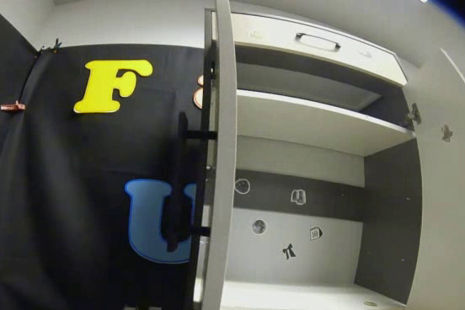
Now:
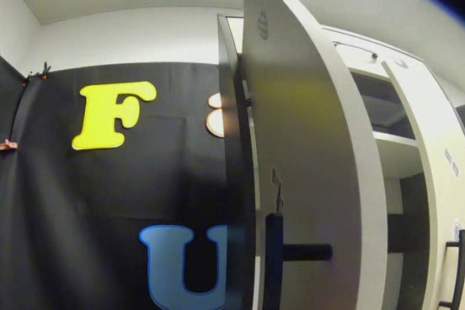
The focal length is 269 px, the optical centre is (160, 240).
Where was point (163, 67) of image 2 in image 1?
[161, 49]
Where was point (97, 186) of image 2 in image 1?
[92, 144]
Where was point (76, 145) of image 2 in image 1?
[77, 109]
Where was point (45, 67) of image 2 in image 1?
[57, 43]
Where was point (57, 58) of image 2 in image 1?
[68, 35]
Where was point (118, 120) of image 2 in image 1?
[116, 90]
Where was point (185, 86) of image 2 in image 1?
[179, 66]
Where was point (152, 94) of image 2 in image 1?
[148, 71]
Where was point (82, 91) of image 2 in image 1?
[88, 65]
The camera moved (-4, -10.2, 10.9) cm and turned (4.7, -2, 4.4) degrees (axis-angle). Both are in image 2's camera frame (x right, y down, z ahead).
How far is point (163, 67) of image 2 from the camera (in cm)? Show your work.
Same point in image 1: (161, 49)
Lens distortion: too large to triangulate
Depth ≈ 86.6 cm
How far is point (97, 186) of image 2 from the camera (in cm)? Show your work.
Same point in image 1: (92, 144)
Lens distortion: too large to triangulate
Depth ≈ 83.0 cm
